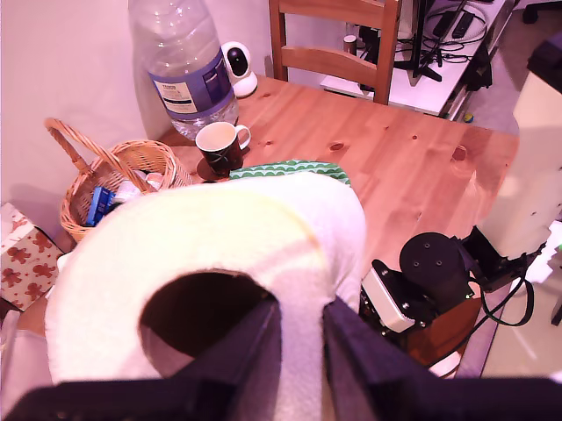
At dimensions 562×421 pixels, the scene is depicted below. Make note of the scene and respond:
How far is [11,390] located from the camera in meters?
0.477

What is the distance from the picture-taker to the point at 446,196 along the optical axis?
0.702 metres

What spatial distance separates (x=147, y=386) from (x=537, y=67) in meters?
0.361

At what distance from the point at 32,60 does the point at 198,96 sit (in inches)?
10.89

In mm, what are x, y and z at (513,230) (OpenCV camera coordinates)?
(228, 15, 402)

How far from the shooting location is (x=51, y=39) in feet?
2.144

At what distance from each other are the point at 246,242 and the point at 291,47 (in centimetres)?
101.7

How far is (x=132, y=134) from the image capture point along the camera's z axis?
867 mm

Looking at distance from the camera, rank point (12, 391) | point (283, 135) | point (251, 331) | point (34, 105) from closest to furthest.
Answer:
point (251, 331)
point (12, 391)
point (34, 105)
point (283, 135)

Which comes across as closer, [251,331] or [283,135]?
[251,331]

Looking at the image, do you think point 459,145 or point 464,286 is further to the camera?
point 459,145

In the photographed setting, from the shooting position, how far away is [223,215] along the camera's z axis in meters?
0.114

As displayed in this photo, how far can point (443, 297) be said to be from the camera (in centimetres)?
41.8

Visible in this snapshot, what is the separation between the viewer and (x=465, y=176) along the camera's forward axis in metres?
0.721

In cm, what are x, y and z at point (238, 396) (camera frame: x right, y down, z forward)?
(-0.9, 3.5, 7.7)

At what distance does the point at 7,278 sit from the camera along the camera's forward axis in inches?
25.11

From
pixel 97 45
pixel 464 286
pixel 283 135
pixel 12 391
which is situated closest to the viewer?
pixel 464 286

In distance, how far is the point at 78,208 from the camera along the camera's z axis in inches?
27.61

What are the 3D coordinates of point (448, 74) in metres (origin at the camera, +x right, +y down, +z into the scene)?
(0.580, -0.508, 1.436)

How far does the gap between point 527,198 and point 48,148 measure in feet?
2.460

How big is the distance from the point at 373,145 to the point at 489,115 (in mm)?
1201

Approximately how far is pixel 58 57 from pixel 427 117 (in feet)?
2.295

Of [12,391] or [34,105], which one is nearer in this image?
[12,391]
